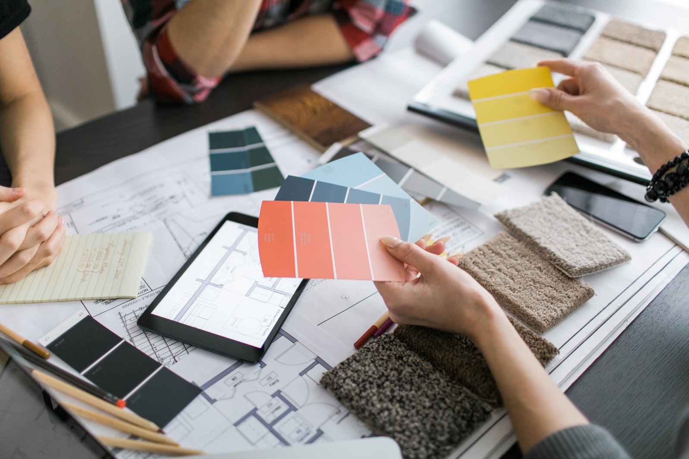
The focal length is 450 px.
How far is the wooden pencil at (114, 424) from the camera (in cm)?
51.5
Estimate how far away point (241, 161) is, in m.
0.909
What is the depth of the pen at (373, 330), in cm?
63.4
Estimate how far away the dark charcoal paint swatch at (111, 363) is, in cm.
58.0
